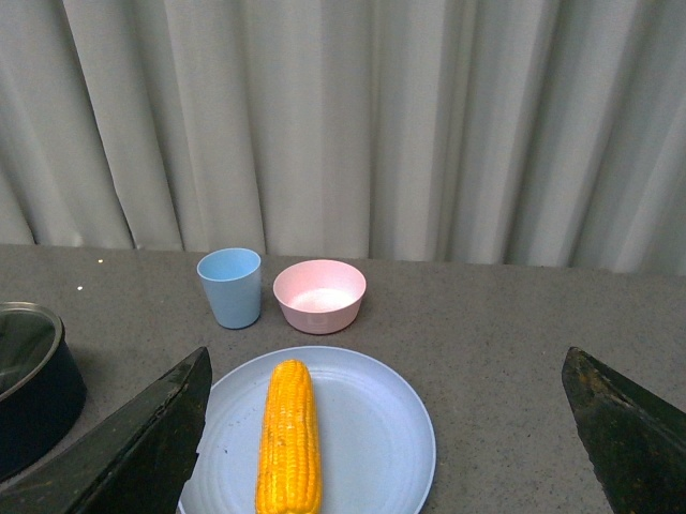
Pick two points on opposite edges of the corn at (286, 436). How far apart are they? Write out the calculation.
Real size ≈ 4.6 cm
Edge pixels: (262, 436), (317, 436)
Apparent size = 317 − 262 = 55 px
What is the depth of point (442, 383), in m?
0.46
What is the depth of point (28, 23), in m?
0.54
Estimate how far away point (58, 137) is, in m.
0.62
